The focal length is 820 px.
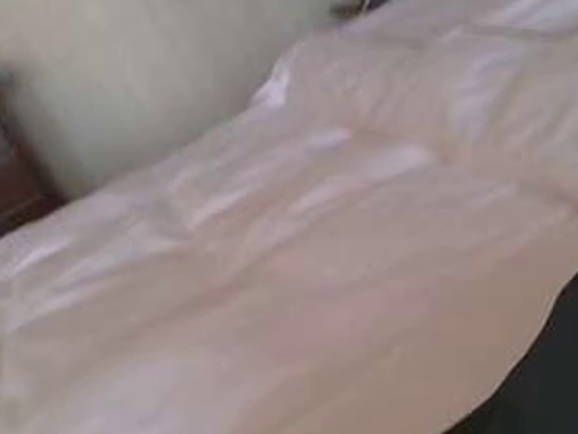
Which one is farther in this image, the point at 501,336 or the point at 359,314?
the point at 359,314

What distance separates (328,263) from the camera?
0.755 m

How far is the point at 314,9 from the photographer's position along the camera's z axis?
12.319 feet

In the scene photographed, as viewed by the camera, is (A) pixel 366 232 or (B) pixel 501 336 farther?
(A) pixel 366 232

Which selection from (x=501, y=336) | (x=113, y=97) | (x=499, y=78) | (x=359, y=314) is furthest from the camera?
(x=113, y=97)

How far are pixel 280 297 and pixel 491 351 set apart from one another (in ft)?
0.903

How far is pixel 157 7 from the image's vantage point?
355.5 cm

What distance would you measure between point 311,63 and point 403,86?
457 millimetres

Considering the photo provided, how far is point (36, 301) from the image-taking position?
45.60 inches

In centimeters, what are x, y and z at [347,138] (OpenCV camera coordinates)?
(8.0, -10.4, 111.2)

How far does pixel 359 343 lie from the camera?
0.604m

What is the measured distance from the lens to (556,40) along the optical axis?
851 millimetres

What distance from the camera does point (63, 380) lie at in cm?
82.8

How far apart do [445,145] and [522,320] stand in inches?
14.73

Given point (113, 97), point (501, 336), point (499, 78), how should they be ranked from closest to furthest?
point (501, 336), point (499, 78), point (113, 97)

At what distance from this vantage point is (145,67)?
3.581 m

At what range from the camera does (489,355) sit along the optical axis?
509mm

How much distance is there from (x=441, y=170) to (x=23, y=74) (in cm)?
293.6

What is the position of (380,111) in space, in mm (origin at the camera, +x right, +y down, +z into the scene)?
(120, -135, 1067)

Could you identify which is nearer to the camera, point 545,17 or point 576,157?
point 576,157

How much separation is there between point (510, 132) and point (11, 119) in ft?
8.430

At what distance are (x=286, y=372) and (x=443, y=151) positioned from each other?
1.153ft

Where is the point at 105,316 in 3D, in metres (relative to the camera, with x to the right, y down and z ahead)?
(-0.212, 0.116, 0.952)
